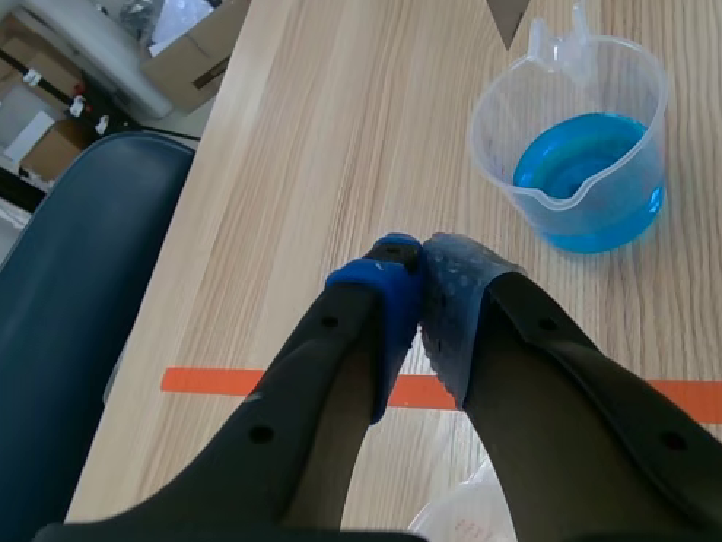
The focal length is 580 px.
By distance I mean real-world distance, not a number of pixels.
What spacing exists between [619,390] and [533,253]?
0.280 metres

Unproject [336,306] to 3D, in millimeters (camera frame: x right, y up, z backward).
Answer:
(-4, -6, -99)

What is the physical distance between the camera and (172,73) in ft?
6.947

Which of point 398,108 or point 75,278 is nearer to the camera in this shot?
point 398,108

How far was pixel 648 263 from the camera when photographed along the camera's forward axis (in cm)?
30.5

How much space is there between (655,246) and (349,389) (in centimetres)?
27.3

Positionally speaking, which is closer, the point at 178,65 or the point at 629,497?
the point at 629,497

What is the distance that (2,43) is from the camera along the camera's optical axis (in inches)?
78.97

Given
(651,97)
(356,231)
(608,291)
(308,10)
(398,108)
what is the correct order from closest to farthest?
(651,97)
(608,291)
(356,231)
(398,108)
(308,10)

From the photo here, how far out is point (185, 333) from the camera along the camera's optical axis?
1.569ft

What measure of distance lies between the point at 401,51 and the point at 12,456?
0.490m

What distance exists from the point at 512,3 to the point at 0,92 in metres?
2.465

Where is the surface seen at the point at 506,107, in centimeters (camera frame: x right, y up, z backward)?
(7.9, 8.9, -31.0)

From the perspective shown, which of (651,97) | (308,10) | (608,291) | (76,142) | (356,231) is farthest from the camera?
(76,142)

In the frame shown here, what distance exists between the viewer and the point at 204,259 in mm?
509

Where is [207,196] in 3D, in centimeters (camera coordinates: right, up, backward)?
(-14.7, 7.2, -55.3)

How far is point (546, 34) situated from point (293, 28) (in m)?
0.382

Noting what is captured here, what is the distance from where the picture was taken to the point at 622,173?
244 millimetres

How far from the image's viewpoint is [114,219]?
0.576m

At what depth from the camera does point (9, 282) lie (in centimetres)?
54.4

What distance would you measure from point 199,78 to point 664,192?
82.87 inches

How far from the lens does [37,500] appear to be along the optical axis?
498 mm

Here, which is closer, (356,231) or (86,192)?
(356,231)
